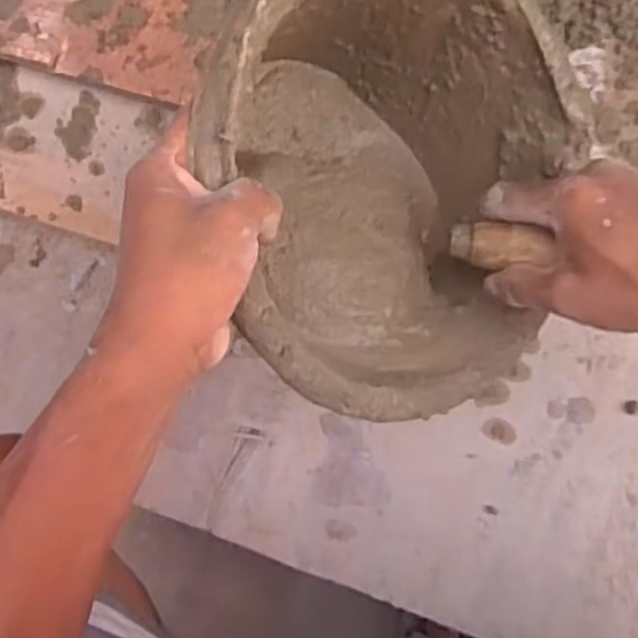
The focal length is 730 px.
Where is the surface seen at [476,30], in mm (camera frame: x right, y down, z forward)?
(87, -168, 431)

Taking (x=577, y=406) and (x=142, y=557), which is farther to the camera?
(x=142, y=557)

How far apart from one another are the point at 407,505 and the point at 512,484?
75 mm

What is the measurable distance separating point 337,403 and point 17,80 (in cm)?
49.4

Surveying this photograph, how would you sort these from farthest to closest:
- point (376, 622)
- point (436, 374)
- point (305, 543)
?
point (376, 622)
point (305, 543)
point (436, 374)

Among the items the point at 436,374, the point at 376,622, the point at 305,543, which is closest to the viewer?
the point at 436,374

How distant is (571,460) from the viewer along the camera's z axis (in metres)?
0.562

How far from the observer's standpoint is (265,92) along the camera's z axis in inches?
18.81

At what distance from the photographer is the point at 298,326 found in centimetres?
42.3

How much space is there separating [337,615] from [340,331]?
360mm

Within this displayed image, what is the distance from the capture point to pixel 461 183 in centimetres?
51.2

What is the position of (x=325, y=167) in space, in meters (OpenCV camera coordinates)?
(0.001, -0.096, 0.456)

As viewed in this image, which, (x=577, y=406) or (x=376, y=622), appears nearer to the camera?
(x=577, y=406)

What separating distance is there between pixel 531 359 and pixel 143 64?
419 mm

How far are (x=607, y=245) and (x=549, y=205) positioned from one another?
0.034 metres

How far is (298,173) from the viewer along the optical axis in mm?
443

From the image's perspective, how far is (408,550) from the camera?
550 millimetres

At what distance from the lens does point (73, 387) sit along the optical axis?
0.280 meters

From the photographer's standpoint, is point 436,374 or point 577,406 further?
point 577,406

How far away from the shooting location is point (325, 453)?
564 millimetres

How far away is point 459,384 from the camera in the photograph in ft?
1.407

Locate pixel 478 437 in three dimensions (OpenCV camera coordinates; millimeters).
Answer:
(109, 83, 565)

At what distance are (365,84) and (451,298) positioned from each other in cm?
15.9
